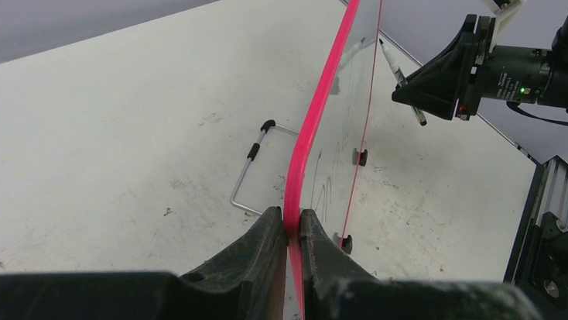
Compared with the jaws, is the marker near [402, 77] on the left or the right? right
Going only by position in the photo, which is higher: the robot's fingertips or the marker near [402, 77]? the marker near [402, 77]
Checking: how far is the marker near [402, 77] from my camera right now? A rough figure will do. ~421 millimetres
